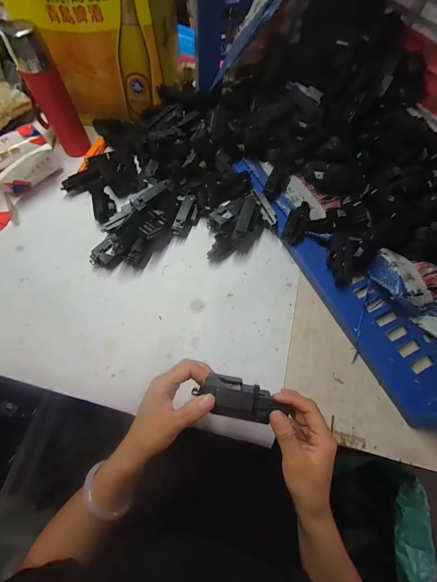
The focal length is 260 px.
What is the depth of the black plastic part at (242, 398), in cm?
27.4
